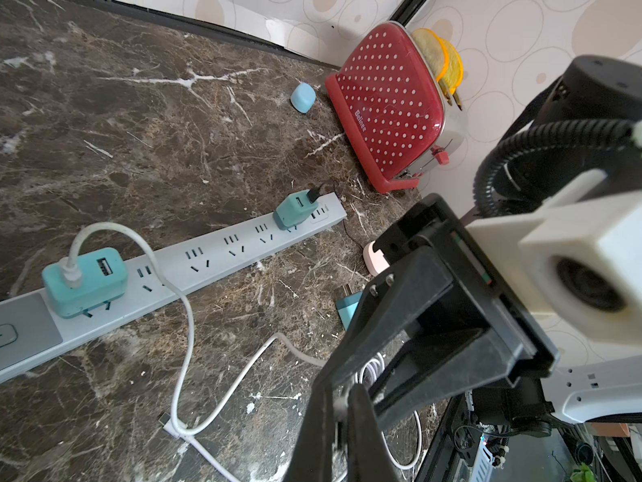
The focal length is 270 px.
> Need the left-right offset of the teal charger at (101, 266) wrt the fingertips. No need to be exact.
Left: 16 centimeters
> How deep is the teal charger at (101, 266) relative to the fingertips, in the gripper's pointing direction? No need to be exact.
Approx. 10 centimeters
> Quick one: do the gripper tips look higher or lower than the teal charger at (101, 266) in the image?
Lower
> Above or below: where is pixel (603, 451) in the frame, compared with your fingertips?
Below
